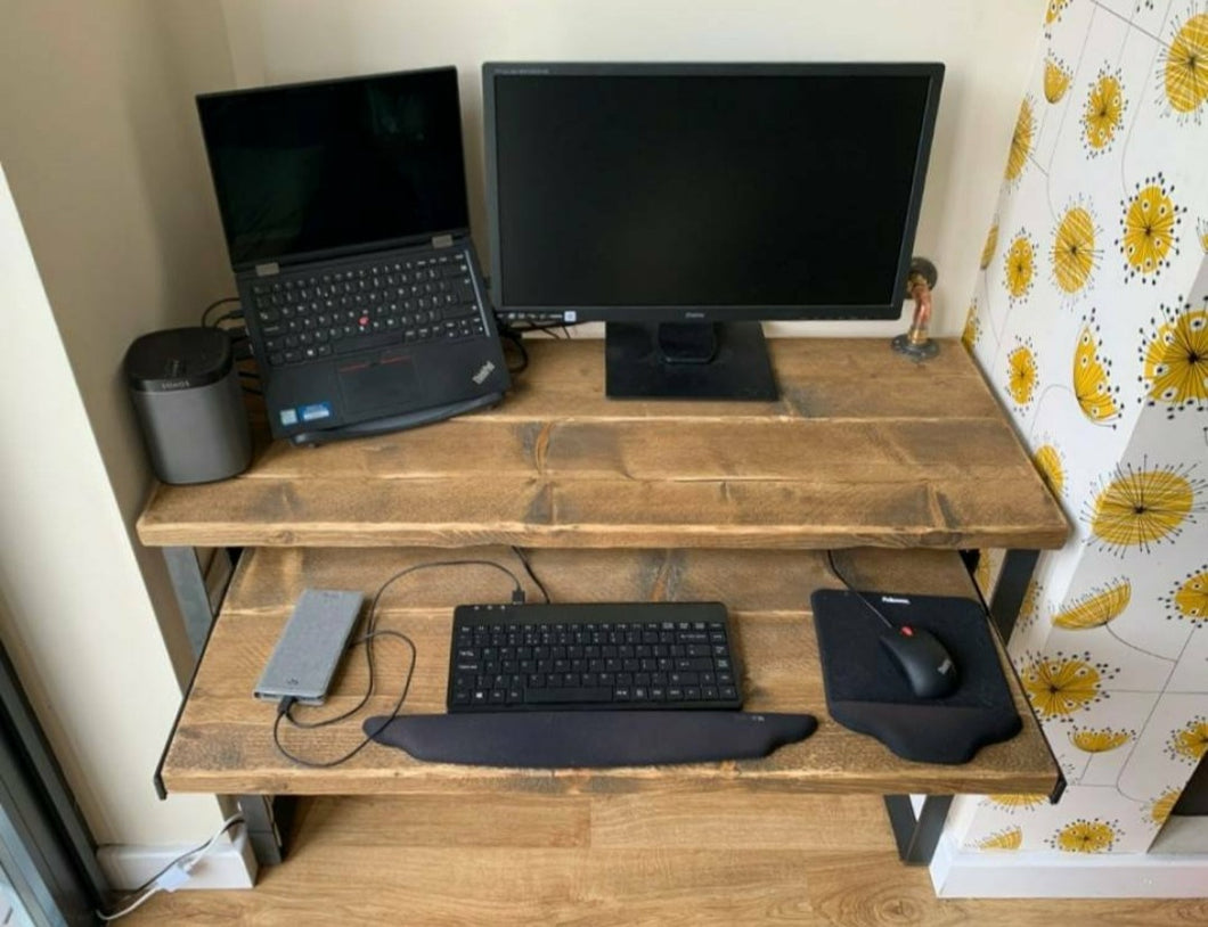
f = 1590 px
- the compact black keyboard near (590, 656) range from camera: 5.7 ft.
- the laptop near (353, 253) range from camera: 6.3 ft.
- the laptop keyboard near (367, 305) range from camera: 6.2 ft.
